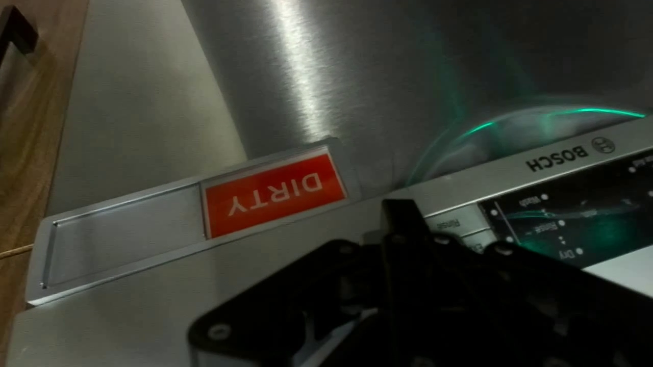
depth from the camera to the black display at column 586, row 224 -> around 18.3 centimeters
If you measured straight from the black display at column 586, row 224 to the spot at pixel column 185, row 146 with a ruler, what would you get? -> around 23.3 centimeters
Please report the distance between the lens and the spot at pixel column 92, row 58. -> around 31.7 centimeters
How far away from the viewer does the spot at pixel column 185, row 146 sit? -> around 24.5 centimeters
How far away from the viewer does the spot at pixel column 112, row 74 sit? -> around 30.1 centimeters
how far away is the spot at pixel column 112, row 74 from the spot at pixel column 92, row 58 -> around 3.6 centimeters
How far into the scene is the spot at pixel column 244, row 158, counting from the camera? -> around 23.5 centimeters
